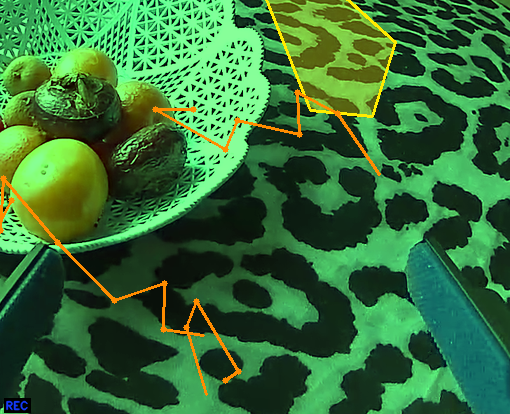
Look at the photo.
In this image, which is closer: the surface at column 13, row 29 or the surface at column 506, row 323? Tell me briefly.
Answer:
The surface at column 506, row 323, it seems.
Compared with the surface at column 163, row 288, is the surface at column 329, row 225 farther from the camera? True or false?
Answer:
True.
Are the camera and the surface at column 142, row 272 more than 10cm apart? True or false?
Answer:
True.
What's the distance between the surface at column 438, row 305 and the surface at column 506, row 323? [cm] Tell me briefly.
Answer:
2cm or so.
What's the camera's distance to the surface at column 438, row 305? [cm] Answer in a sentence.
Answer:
It's about 10cm away.
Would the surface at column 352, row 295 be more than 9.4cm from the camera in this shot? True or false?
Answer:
True.
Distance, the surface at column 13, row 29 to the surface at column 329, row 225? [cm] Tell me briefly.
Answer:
Straight line: 23cm.
